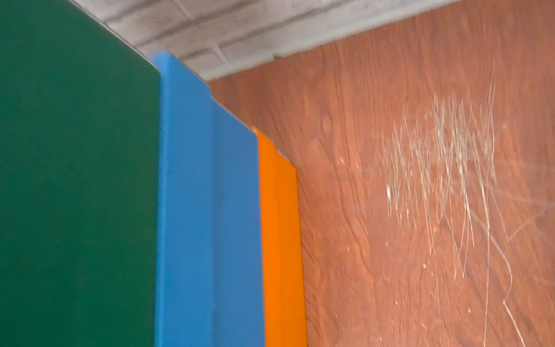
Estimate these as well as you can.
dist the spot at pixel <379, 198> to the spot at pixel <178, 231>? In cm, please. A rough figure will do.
24 centimeters
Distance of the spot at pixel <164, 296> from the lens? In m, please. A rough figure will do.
0.15 meters
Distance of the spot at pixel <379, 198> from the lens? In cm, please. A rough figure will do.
34 centimeters
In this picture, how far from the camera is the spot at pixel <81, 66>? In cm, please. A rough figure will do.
13 centimeters
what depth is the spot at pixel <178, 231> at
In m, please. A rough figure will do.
0.16 meters
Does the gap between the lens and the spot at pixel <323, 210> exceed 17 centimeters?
yes
